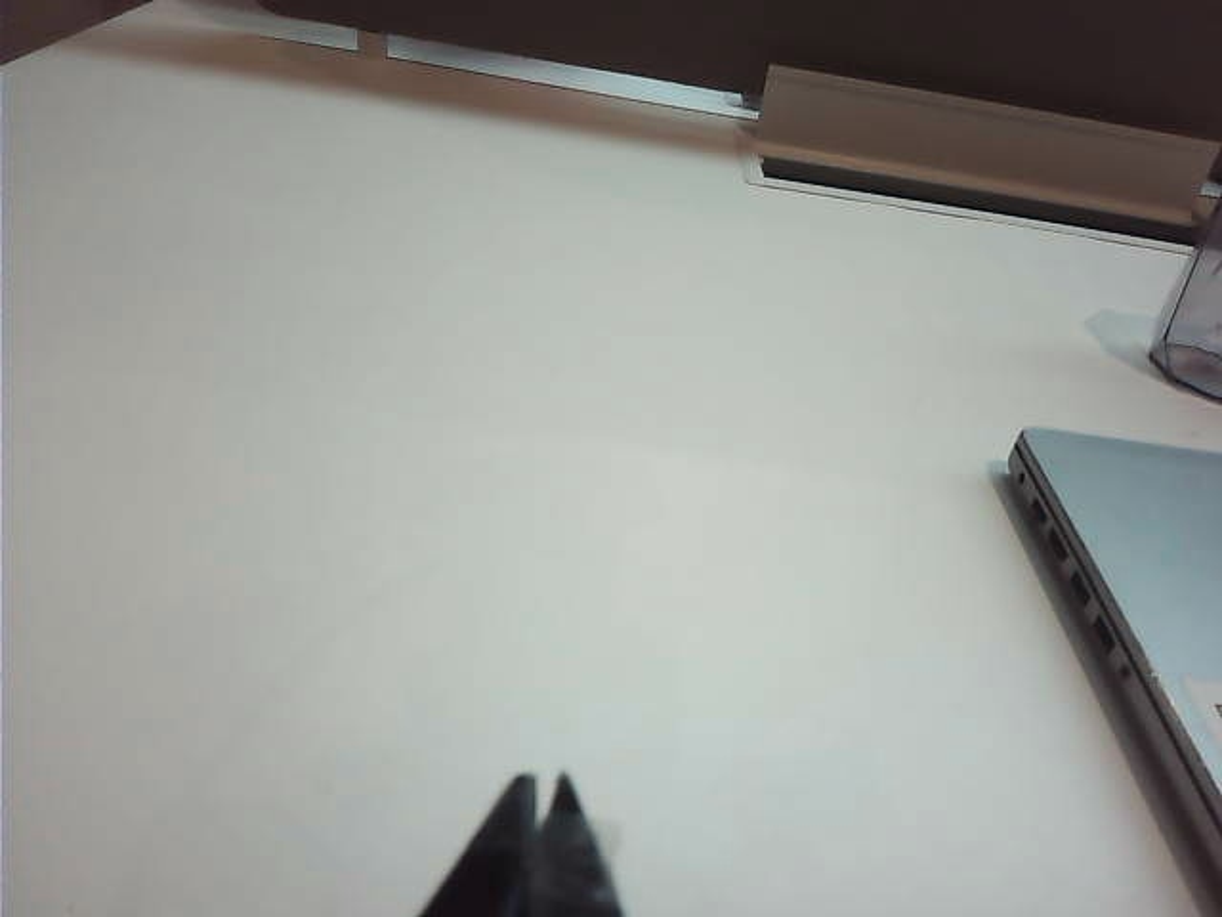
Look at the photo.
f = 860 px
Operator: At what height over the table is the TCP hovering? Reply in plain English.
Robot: I'd estimate 0.119 metres.
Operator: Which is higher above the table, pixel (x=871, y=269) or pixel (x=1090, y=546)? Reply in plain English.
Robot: It's pixel (x=1090, y=546).
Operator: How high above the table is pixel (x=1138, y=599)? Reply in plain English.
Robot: Its height is 0.023 metres.
